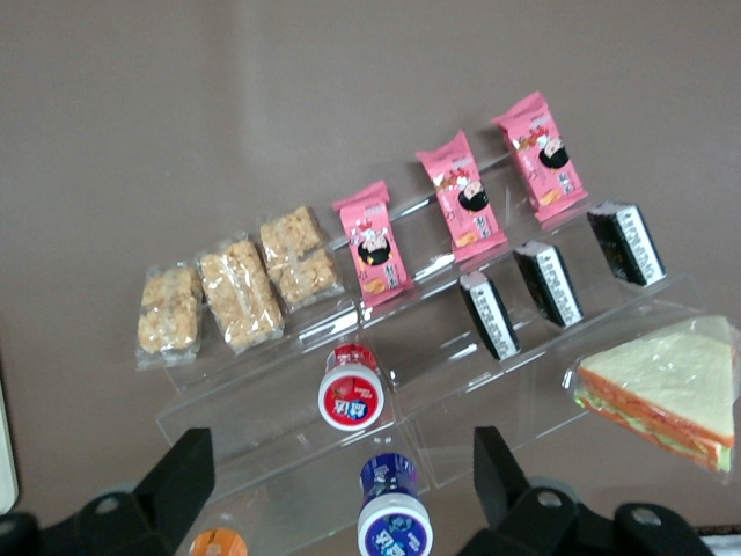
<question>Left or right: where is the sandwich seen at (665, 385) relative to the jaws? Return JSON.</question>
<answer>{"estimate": "right"}</answer>
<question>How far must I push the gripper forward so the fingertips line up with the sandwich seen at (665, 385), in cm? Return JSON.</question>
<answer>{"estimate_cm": 17.8}</answer>
